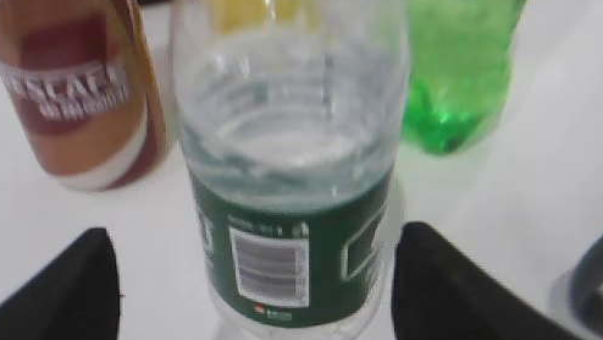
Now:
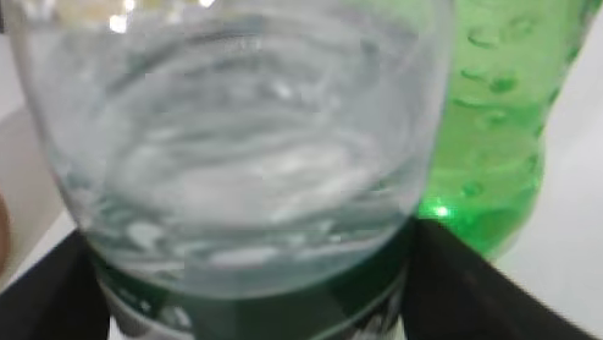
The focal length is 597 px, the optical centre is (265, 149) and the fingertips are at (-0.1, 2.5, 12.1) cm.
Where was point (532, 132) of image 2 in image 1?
[501, 48]
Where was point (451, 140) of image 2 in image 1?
[453, 55]
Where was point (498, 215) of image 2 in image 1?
[481, 111]
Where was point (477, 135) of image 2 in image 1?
[468, 51]
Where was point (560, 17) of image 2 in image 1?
out of view
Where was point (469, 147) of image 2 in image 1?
[463, 60]
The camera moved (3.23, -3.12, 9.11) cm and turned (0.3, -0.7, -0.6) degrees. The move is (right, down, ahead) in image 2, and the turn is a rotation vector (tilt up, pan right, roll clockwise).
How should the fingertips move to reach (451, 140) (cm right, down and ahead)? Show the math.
Match in image 1: (453, 55)
Lens distortion: small
Without the rotation = (453, 55) rotated by (-0.3, 0.7, 0.6) degrees = (462, 60)
Parallax in y = 60 - 140 = -80 px
Pixels from centre = 60 - 149 = -89 px
Depth = (focal length * move down - pixels from centre * move ahead) / parallax = (597 * (-3.12) - (-89) * 9.11) / (-80) = (-1862.64 - (-810.79)) / (-80) = -1051.85 / (-80) = 13.1 cm
Right of the camera = (x - centre x) * depth / focal length = (451 - 265) * 13.1 / 597 = 4.1 cm
Down from the camera = (y - centre y) * depth / focal length = (140 - 149) * 13.1 / 597 = -0.2 cm
From the fingertips = (right, down, depth) - fingertips = (4.1, -0.2, 13.1) - (-0.1, 2.5, 12.1) = (4.2, -2.7, 1.0) cm
Would closing now pinch that exact spot? no
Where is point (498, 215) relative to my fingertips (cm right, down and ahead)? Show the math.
Match in image 1: (481, 111)
Lens distortion: small
Without the rotation = (481, 111) rotated by (-0.3, 0.7, 0.6) degrees = (490, 116)
Parallax in y = 116 - 215 = -99 px
Pixels from centre = 116 - 149 = -33 px
Depth = (focal length * move down - pixels from centre * move ahead) / parallax = (597 * (-3.12) - (-33) * 9.11) / (-99) = (-1862.64 - (-300.63)) / (-99) = -1562.01 / (-99) = 15.8 cm
Right of the camera = (x - centre x) * depth / focal length = (498 - 265) * 15.8 / 597 = 6.2 cm
Down from the camera = (y - centre y) * depth / focal length = (215 - 149) * 15.8 / 597 = 1.7 cm
From the fingertips = (right, down, depth) - fingertips = (6.2, 1.7, 15.8) - (-0.1, 2.5, 12.1) = (6.3, -0.8, 3.7) cm
Would closing now pinch that exact spot? no
